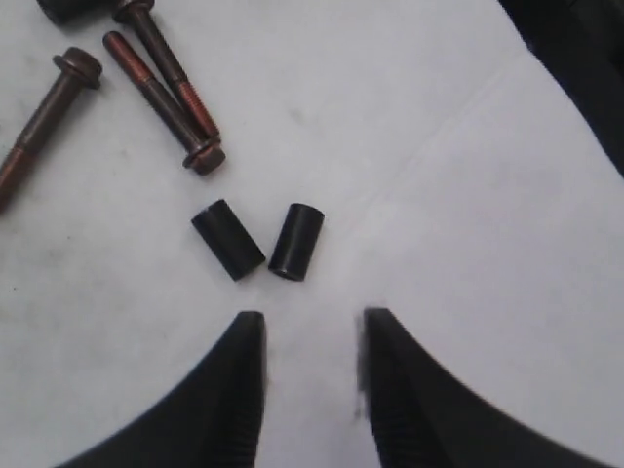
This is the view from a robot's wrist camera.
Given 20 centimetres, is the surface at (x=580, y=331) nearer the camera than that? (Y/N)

N

